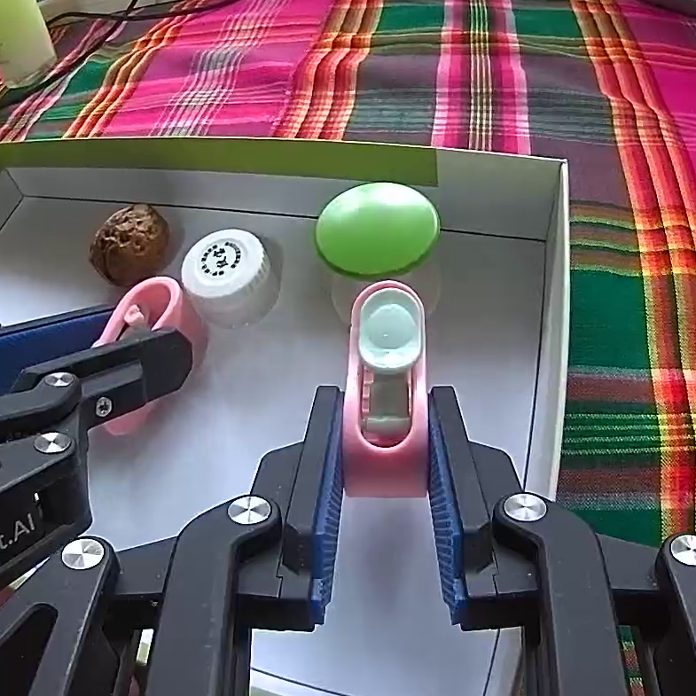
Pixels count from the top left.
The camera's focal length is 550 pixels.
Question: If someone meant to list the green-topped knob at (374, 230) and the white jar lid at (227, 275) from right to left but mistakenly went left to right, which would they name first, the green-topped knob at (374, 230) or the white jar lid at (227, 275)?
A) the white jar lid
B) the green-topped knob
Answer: A

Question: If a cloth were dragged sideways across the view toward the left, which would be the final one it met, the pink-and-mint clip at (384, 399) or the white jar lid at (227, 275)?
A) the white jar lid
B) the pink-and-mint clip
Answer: A

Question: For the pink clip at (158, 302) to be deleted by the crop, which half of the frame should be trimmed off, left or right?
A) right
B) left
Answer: B

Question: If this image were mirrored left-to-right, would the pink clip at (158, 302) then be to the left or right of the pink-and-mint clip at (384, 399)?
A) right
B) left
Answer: A

